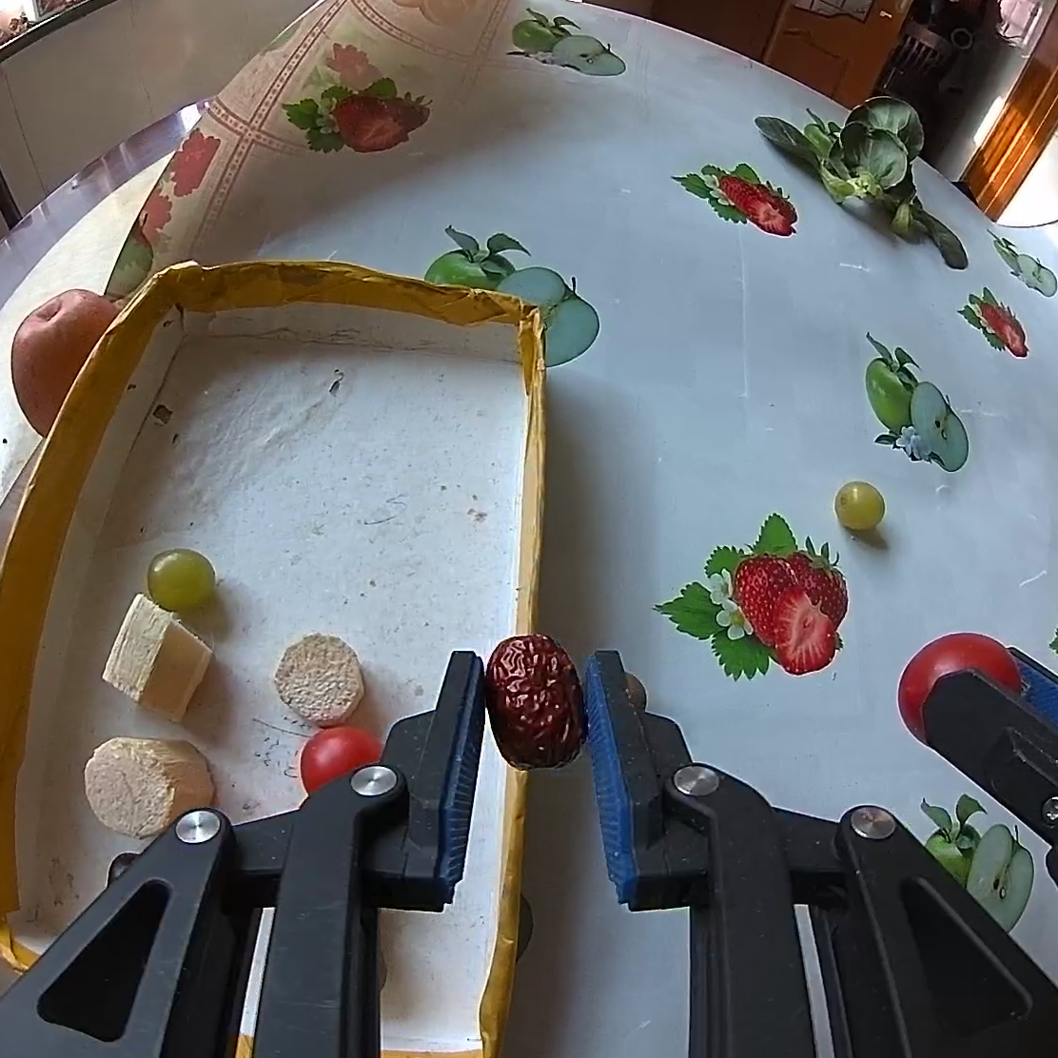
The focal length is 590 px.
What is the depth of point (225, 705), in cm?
18.3
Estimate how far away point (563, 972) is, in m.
0.157
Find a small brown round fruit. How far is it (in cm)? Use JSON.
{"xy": [56, 338], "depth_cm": 18.2}
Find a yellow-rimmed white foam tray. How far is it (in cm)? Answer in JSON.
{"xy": [336, 432], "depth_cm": 24.0}
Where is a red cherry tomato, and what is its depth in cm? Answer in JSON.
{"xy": [336, 750], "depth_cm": 16.0}
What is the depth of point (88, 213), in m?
0.353
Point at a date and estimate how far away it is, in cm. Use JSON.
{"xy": [532, 690], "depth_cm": 11.5}
